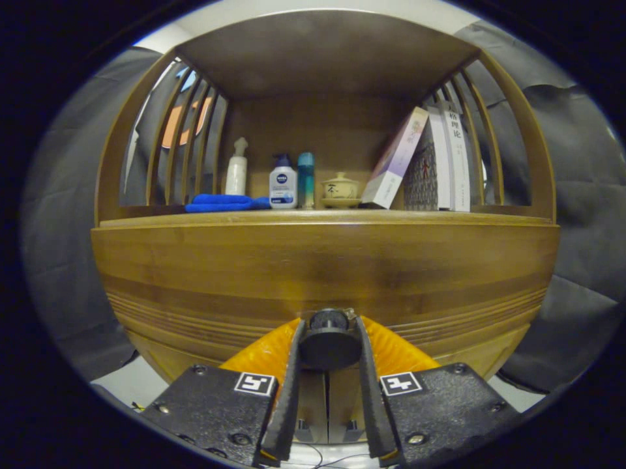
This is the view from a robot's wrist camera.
The camera sees the lidded cup at column 340, row 189 at a depth of 391 mm.
Between the table at column 328, row 218 and the pump bottle at column 283, row 183, the lens is nearest to the table.
From where the picture was taken, the drawer at column 328, row 273 is about 133 mm away.
The camera depth at the blue cloth at column 224, row 202 is 339 mm.
The estimated depth of pixel column 207, row 135 from the camera is 373 mm.
The white bottle at column 237, row 167 sits 425 mm from the camera.
The 3D distance between the pump bottle at column 283, row 183 and the lidded cup at column 340, row 189 comes to 124 mm.
Pixel column 345, row 192 has a depth from the camera of 392 mm.
